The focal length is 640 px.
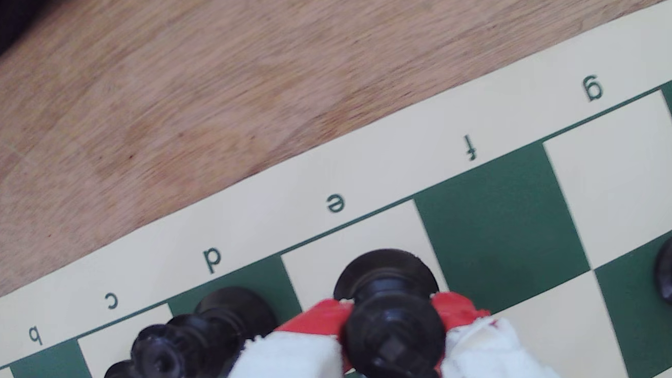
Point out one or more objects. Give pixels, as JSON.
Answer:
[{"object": "black king", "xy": [392, 328]}]

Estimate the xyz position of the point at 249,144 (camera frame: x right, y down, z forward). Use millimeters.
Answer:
(-24, -13, 176)

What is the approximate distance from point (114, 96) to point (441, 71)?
0.099 metres

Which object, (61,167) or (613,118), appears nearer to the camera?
(613,118)

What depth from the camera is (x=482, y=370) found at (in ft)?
0.313

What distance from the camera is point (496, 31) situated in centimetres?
16.5

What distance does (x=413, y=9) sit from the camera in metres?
0.169

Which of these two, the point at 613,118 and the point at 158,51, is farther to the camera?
the point at 158,51

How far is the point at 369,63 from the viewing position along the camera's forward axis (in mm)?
171

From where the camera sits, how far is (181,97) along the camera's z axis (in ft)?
0.591

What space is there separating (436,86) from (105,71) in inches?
4.04

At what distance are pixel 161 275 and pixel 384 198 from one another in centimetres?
6.9

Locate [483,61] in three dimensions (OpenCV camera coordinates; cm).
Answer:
(4.0, -3.5, 16.5)

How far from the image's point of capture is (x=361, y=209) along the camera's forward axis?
0.552ft

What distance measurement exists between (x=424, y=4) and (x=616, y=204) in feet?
0.251

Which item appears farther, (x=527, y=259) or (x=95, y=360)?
(x=95, y=360)

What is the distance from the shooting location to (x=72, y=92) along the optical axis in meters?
0.188

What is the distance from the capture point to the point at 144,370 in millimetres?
124
